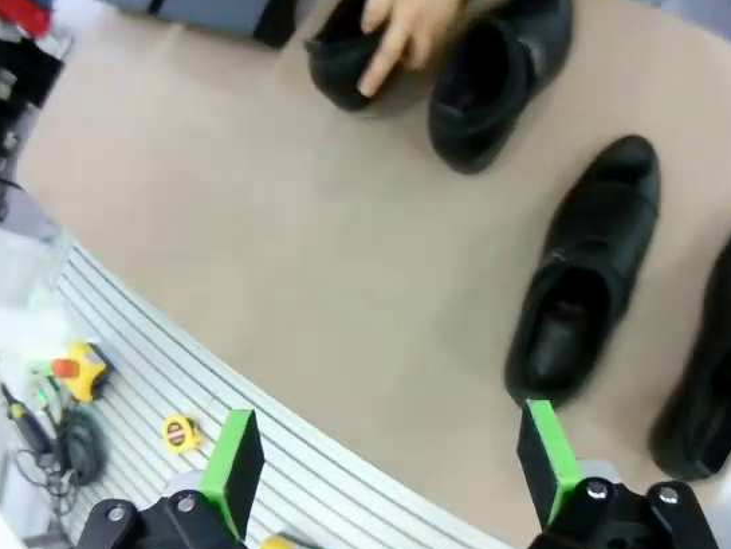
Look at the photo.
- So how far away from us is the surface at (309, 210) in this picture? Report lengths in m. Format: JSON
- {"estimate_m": 0.531}
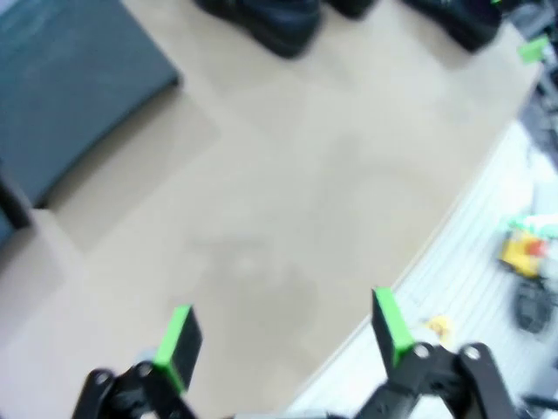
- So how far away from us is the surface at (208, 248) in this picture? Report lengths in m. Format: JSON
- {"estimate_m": 0.342}
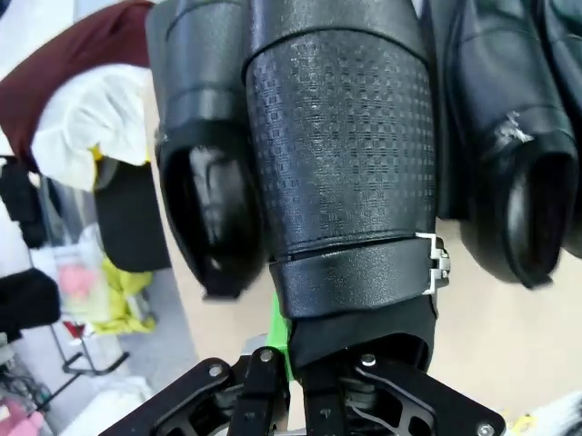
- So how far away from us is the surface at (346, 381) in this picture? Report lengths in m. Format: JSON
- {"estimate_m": 0.095}
